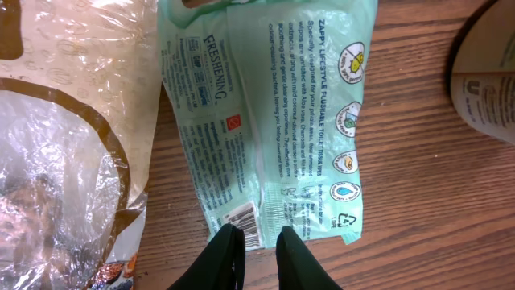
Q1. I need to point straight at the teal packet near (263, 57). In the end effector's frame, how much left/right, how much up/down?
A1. It's 2 millimeters right and 61 millimeters up in the gripper's frame.

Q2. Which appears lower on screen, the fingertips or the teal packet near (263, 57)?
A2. In the image, the fingertips appear lower than the teal packet near (263, 57).

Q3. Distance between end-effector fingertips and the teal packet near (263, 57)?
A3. 63 millimeters from the fingertips.

